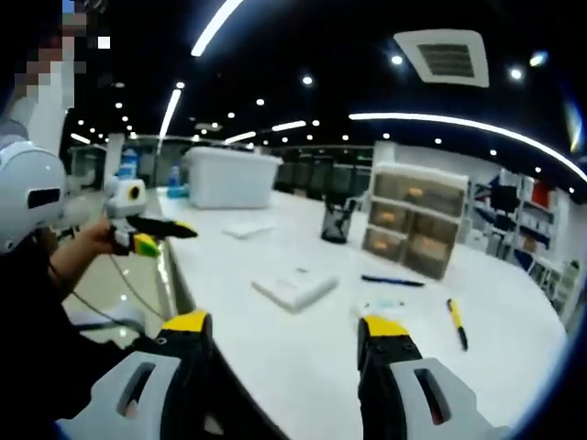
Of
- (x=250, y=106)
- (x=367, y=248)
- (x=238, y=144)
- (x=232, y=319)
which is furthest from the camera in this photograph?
(x=238, y=144)

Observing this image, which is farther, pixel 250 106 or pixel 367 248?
pixel 250 106

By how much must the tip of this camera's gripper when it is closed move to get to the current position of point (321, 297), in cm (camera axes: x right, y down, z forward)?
(3.7, 4.5, 13.3)

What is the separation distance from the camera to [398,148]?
4.616 metres

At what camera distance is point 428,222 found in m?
0.327

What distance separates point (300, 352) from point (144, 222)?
12.64 inches

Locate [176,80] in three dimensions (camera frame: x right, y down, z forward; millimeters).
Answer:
(-2163, -2860, 2510)

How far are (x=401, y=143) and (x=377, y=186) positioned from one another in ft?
18.267

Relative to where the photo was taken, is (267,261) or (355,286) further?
(267,261)

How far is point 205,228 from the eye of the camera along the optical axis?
0.497 m

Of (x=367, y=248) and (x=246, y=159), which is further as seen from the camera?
(x=246, y=159)

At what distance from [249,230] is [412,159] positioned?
557.3 cm

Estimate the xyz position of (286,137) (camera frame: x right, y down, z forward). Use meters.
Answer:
(-0.031, -2.837, 5.697)

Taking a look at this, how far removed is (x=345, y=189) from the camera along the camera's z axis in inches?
213.71

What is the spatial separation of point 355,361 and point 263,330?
0.101 m

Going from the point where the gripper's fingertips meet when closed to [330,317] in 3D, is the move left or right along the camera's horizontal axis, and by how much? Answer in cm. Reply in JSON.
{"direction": "right", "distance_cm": 4.2}

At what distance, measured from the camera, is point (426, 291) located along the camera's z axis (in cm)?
28.4

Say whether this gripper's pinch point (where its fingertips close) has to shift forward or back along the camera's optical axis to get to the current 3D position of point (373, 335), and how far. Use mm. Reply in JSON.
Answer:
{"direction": "back", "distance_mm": 50}

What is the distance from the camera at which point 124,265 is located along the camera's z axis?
1625mm

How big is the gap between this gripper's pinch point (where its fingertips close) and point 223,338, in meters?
0.101

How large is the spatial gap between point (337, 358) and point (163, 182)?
6617 millimetres

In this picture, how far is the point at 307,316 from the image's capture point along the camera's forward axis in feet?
0.714

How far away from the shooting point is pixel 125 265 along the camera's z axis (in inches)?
64.12

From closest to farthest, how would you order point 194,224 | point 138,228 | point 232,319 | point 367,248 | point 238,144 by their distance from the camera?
point 232,319 → point 138,228 → point 367,248 → point 194,224 → point 238,144

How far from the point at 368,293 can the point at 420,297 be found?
0.106m

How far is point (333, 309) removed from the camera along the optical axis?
0.236 metres

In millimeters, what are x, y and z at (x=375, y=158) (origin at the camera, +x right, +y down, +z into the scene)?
(2532, -1977, 4952)
